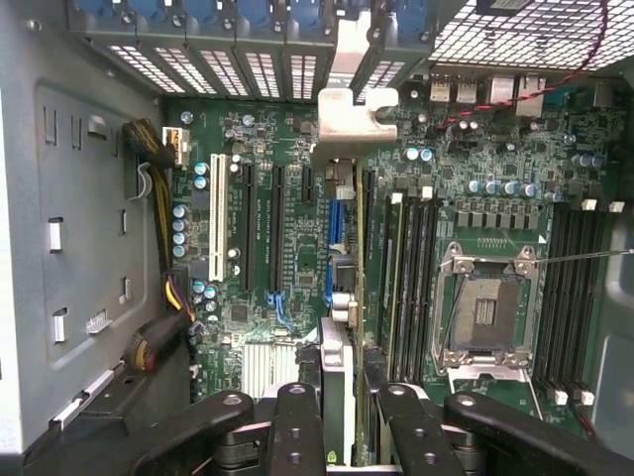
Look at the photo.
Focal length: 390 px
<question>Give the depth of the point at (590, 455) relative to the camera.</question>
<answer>79 mm</answer>
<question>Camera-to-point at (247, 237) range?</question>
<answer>271 mm</answer>
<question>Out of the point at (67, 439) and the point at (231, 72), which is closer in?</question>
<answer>the point at (67, 439)</answer>
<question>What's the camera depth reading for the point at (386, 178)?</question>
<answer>277 mm</answer>
